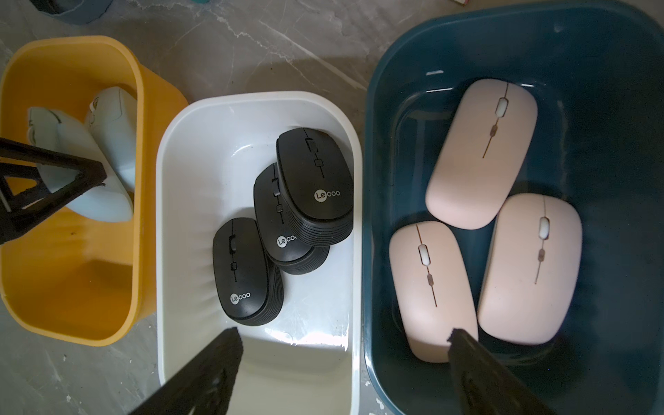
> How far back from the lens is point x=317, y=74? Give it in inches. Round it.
9 inches
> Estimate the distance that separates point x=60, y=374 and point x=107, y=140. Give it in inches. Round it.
12 inches
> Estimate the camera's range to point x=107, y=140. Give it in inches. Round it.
9 inches
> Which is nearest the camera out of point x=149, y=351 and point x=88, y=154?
point x=88, y=154
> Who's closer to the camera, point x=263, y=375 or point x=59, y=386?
point x=263, y=375
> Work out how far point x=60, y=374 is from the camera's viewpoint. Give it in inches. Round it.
12 inches
